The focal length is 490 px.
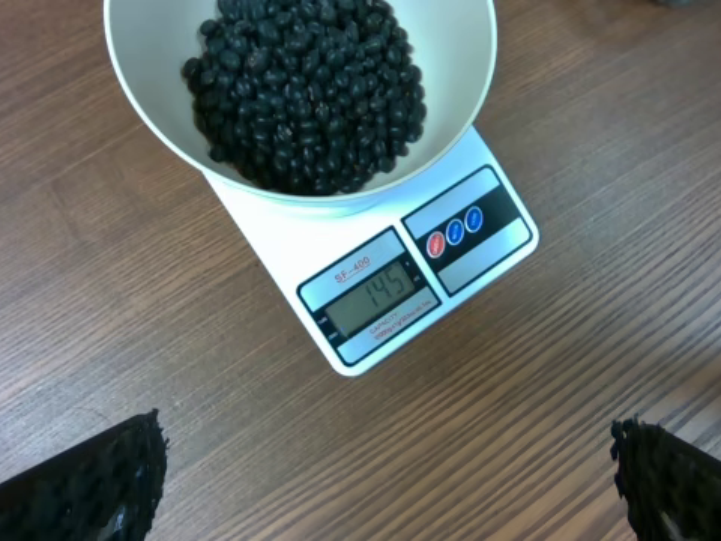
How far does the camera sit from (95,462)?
7.8 cm

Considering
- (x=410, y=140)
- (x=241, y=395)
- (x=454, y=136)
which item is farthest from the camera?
(x=241, y=395)

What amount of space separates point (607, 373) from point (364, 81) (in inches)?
9.29

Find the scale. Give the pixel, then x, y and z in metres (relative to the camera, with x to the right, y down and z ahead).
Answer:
(499, 239), at (0.086, -0.019, 0.294)

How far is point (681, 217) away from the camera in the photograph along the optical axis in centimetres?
32.4

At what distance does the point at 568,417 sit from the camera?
0.300 metres

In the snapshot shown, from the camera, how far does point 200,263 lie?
29.7cm

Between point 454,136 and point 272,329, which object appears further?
point 272,329

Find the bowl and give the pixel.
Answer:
(146, 68)

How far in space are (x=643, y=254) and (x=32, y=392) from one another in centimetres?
38.4

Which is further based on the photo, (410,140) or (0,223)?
(0,223)

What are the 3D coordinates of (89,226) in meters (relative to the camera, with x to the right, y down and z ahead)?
(-0.156, -0.026, 0.295)

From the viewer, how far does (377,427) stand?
0.291 m

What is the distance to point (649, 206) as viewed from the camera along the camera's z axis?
0.324 metres

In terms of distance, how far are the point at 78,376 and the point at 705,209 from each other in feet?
1.371

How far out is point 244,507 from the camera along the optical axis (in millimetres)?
280

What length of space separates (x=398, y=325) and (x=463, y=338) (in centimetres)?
4.7

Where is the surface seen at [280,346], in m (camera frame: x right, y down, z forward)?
(-0.047, 0.045, 0.294)

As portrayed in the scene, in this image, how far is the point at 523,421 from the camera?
11.73 inches
